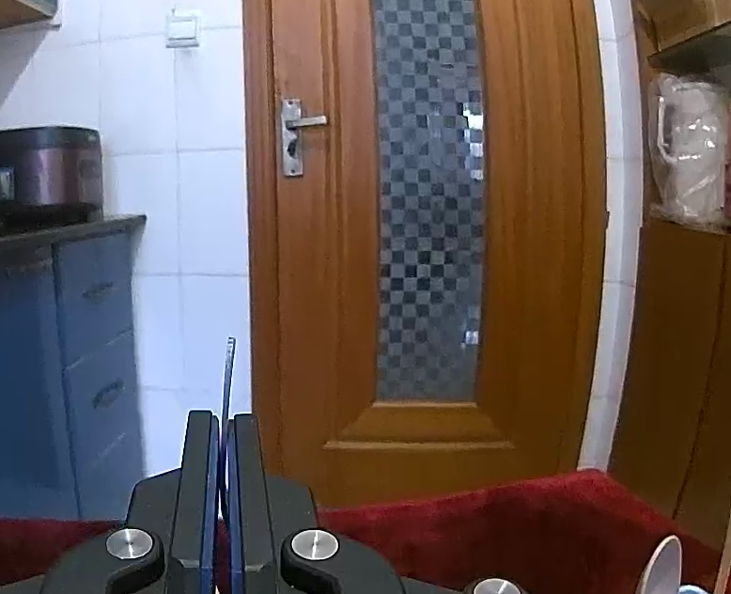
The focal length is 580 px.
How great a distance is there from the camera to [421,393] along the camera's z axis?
1428 millimetres

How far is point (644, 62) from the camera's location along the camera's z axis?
1155mm

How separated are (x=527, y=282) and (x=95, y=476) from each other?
1.085 m

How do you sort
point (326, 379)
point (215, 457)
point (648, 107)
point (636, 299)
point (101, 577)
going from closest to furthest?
point (101, 577) < point (215, 457) < point (648, 107) < point (636, 299) < point (326, 379)

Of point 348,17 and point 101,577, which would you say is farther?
point 348,17

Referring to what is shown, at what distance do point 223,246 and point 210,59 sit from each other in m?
0.452

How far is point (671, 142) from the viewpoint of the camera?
3.568 ft

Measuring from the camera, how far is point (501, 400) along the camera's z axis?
1423 millimetres

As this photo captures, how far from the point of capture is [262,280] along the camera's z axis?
1347 millimetres

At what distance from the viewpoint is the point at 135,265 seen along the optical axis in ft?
4.380

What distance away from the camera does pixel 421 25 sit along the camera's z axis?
1264 mm

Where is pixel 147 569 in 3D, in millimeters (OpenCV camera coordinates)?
(-28, 38, 70)

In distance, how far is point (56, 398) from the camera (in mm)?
936

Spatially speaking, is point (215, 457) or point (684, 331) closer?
point (215, 457)

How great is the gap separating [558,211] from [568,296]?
0.677 feet

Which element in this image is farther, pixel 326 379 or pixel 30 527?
pixel 326 379

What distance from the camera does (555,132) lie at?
4.287 feet

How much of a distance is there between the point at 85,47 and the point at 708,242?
57.28 inches

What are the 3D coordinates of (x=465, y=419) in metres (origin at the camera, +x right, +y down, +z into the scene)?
(0.260, 0.304, 1.430)

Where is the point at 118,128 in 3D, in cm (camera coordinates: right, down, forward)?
(-58.5, -41.3, 127.0)

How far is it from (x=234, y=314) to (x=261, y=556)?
132.8 centimetres

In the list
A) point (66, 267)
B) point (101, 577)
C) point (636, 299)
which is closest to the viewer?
point (101, 577)

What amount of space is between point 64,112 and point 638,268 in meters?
1.437
